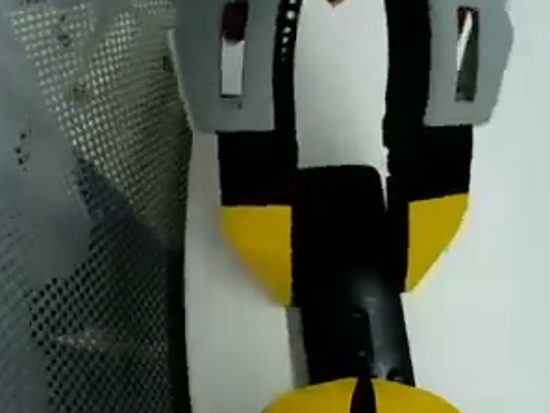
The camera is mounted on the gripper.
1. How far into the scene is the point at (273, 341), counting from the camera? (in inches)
Looking through the camera, the point at (273, 341) is about 5.6 inches away.
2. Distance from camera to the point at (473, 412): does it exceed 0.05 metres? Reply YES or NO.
YES
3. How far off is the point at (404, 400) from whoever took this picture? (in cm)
The estimated depth of the point at (404, 400) from the camera is 8.6 centimetres.
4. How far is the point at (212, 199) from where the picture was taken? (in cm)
Seen from the camera, the point at (212, 199) lies at a depth of 16.4 centimetres.
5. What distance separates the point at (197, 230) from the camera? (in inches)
The depth of the point at (197, 230) is 6.3 inches.
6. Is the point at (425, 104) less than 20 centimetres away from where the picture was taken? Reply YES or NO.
YES
